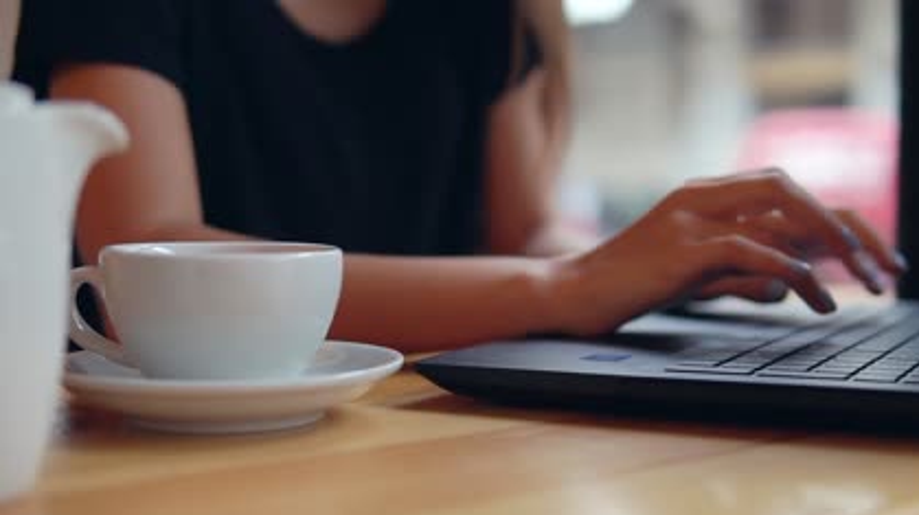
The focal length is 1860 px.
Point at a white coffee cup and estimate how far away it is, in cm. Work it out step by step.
Pixel: (211, 307)
Endpoints: (71, 310), (336, 301)
Apparent span = sqrt((336 - 71)^2 + (310 - 301)^2) = 265 px
Actual span ≈ 12.0 cm
Depth = focal length * actual span / apparent span = 1860 * 12.0 / 265 = 84.2 cm
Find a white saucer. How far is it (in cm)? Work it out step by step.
Pixel: (231, 395)
Endpoints: (77, 399), (398, 369)
Apparent span = sqrt((398 - 77)^2 + (399 - 369)^2) = 322 px
Actual span ≈ 14.3 cm
Depth = focal length * actual span / apparent span = 1860 * 14.3 / 322 = 82.6 cm
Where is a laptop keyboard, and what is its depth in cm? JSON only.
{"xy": [856, 349], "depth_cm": 95.2}
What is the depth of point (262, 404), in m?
0.821
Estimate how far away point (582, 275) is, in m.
1.077
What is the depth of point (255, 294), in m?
0.832
